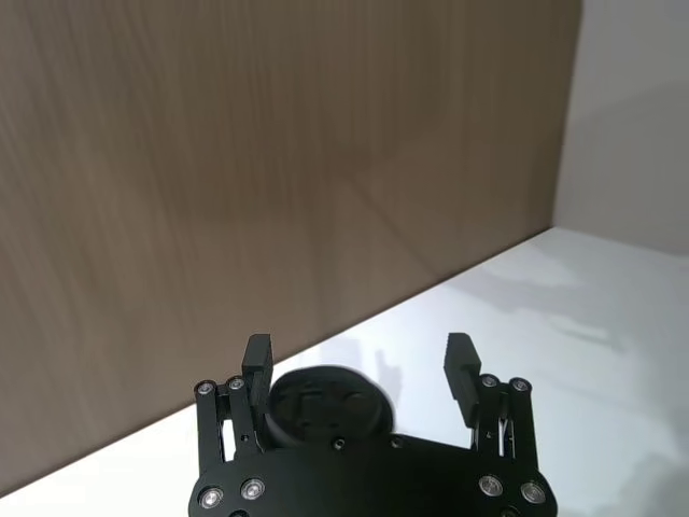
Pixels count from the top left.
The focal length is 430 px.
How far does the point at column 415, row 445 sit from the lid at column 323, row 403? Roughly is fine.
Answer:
149 millimetres
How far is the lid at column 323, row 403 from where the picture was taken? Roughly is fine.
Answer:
259 millimetres
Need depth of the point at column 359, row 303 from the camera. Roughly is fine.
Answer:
532 millimetres
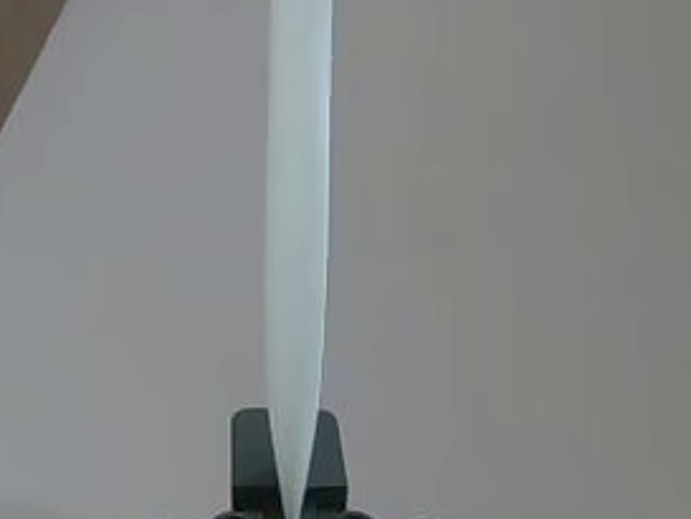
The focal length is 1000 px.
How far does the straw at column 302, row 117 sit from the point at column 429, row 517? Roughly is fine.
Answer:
578 millimetres
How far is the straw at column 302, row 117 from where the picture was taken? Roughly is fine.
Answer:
155 millimetres
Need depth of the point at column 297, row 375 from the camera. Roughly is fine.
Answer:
163 millimetres
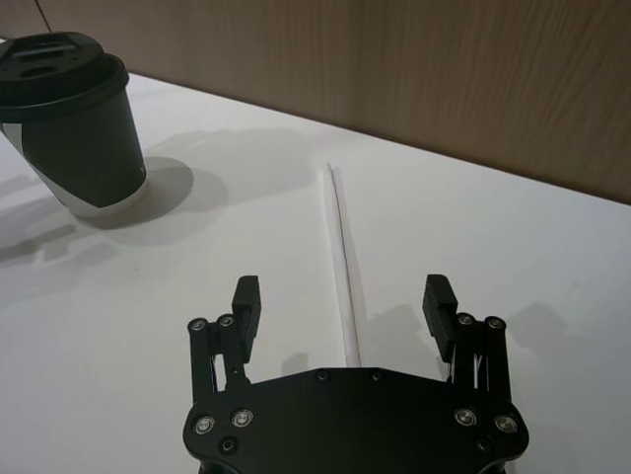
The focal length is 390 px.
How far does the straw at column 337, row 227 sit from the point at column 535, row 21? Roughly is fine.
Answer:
184 millimetres
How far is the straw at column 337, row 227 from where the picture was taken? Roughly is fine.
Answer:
280 millimetres
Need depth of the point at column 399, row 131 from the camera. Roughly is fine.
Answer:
343 millimetres
